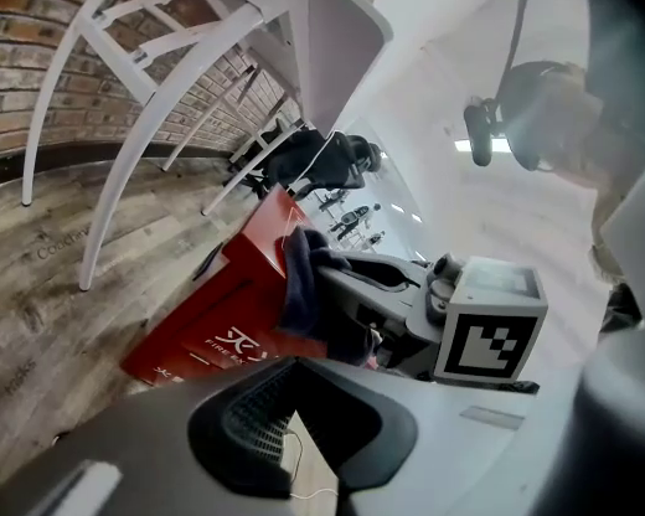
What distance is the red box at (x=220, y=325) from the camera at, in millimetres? 193 mm.
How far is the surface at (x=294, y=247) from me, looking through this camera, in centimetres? 17.8 cm.
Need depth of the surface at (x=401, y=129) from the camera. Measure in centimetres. 319.6 cm.
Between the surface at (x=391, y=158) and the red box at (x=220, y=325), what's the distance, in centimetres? 439.1 cm.
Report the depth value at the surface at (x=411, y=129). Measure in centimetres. 310.2 cm.
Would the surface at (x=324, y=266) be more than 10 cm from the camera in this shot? Yes.
